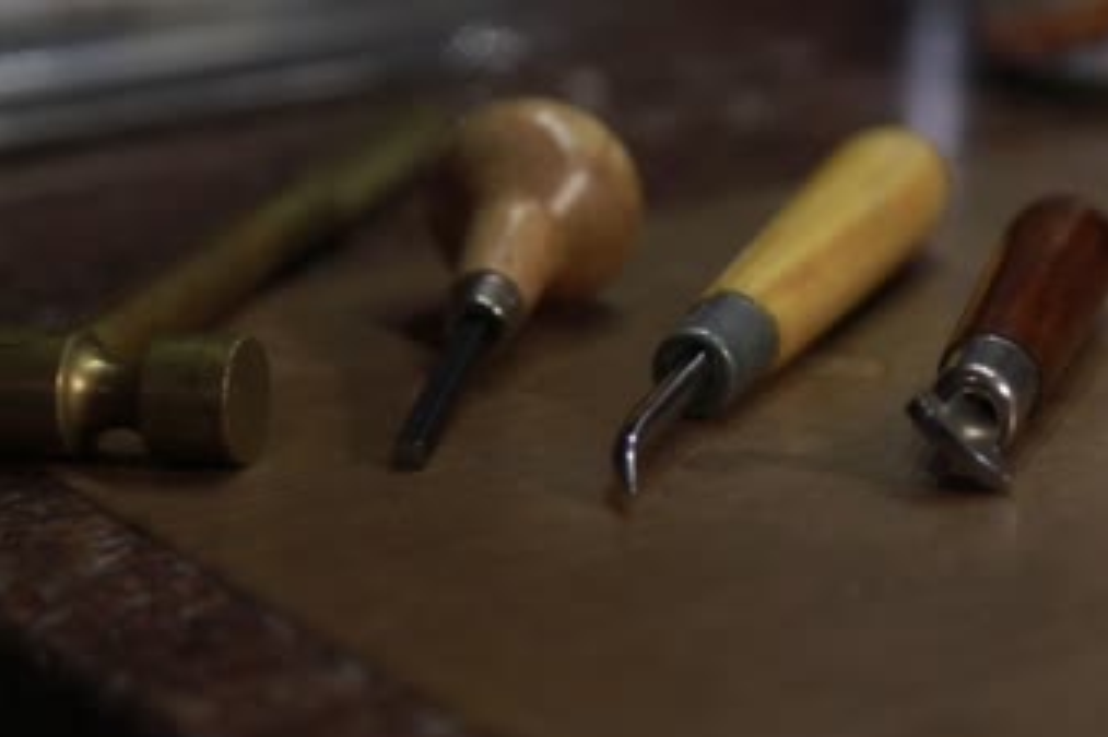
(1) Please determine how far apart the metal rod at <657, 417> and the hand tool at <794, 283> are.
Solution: approx. 64 mm
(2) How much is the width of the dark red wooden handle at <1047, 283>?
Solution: approx. 27 mm
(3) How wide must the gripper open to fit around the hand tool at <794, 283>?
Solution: approx. 27 mm
